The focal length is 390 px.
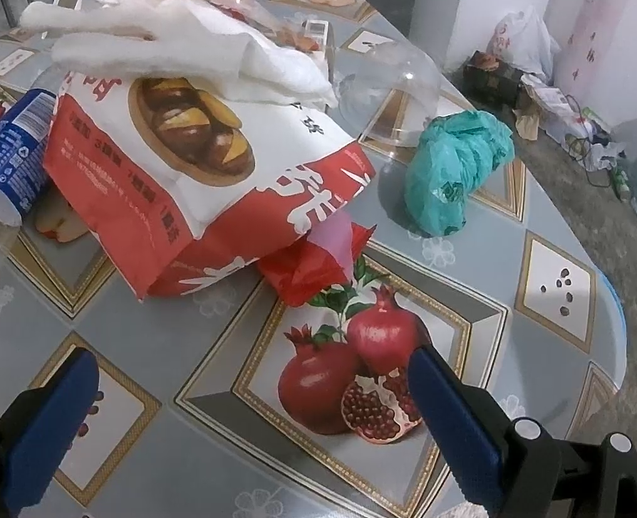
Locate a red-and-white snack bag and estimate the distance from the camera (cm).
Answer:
(188,158), 14.2 cm

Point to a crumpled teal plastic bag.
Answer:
(451, 165)

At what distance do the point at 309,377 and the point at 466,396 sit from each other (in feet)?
0.336

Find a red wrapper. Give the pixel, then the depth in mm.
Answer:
(314,259), 176 mm

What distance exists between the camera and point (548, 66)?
1.187m

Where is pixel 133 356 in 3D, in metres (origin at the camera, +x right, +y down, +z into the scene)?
(-0.091, 0.050, 0.173)

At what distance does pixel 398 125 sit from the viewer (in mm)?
291

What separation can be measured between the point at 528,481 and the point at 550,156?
52.07 inches

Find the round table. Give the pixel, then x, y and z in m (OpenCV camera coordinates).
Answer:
[188,410], at (-0.058, 0.071, 0.162)

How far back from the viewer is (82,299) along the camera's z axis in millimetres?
185

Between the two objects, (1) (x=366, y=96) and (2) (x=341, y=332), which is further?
(1) (x=366, y=96)

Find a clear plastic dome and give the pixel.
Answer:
[383,91]

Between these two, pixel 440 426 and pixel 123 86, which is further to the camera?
pixel 123 86

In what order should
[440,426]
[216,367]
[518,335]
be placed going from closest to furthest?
[440,426]
[216,367]
[518,335]

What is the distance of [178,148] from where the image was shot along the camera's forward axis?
0.466 ft

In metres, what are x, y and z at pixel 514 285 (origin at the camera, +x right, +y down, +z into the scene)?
(0.123, 0.017, 0.218)

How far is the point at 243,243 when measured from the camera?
156mm

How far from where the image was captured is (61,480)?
13.1 cm

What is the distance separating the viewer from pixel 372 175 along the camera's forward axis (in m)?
0.242

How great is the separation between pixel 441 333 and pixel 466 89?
126.6 cm

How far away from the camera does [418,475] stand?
157 mm

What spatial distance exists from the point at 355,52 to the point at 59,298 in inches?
13.65
